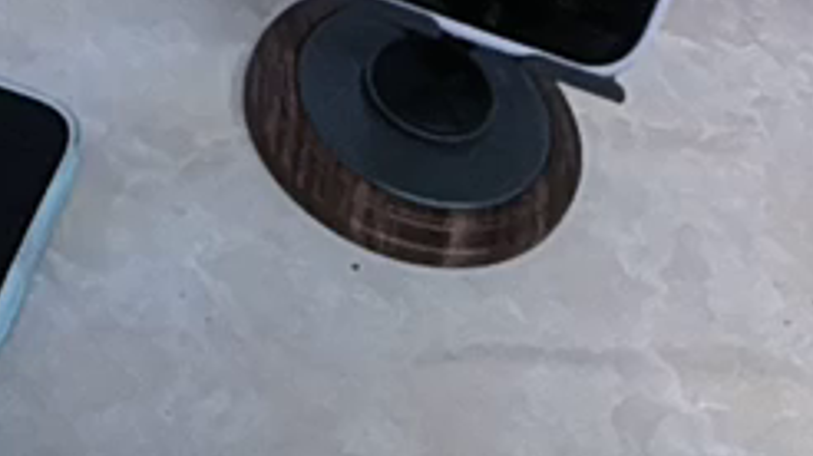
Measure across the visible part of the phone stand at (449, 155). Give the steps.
Physical size ~ 9.0 cm
Edges: (248, 73), (566, 203)
Apparent size = sqrt((566 - 248)**2 + (203 - 73)**2) = 344 px
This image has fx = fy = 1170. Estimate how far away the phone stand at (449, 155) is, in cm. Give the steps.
Distance from the camera = focal length * physical size / apparent size = 1170 * 9.0 / 344 = 30.6 cm
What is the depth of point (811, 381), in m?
0.29
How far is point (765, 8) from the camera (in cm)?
40.0
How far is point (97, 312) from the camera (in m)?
0.25
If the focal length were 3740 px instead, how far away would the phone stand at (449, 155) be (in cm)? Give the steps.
Distance from the camera = focal length * physical size / apparent size = 3740 * 9.0 / 344 = 97.8 cm
